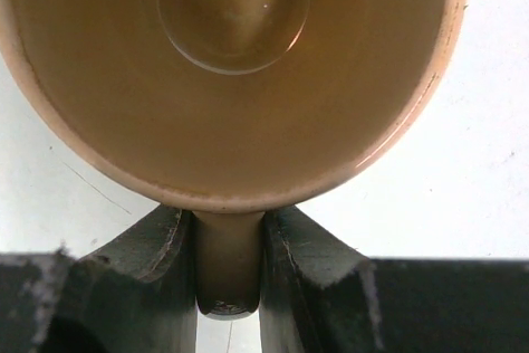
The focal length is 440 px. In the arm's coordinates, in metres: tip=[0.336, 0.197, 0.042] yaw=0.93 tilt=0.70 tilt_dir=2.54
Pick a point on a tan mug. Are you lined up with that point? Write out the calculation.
Tan mug: at (224, 130)
Going straight down, the gripper lands at: (228, 182)
Error right in the picture ≈ 0.000 m
Error up in the picture ≈ 0.023 m
Picture right, in the arm's axes = (cos(yaw), sin(yaw)) = (cos(0.93), sin(0.93)) = (0.598, 0.802)
Picture up, in the arm's axes = (-sin(yaw), cos(yaw)) = (-0.802, 0.598)
Move = error right × picture right + error up × picture up = 0.000 × (0.598, 0.802) + 0.023 × (-0.802, 0.598) = (-0.018, 0.014) m
Goal = tip + move = (0.336, 0.197) + (-0.018, 0.014) = (0.318, 0.211) m
Length of the move = √((-0.018)² + 0.014²) = 0.023 m
Lined up (within 0.02 m)? 0.023 ≥ 0.02, so no
